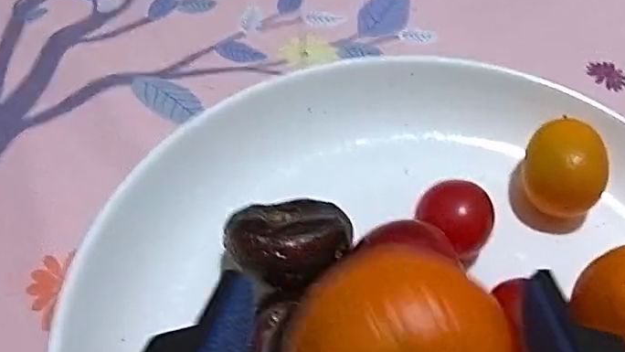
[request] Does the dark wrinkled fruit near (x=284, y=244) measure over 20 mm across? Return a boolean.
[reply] true
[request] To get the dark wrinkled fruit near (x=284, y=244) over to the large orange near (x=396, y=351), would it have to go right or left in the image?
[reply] right
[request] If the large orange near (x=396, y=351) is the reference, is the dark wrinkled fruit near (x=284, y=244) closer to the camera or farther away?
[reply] farther
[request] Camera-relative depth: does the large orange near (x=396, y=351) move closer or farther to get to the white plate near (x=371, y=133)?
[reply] farther
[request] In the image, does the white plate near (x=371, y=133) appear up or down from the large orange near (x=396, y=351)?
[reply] up
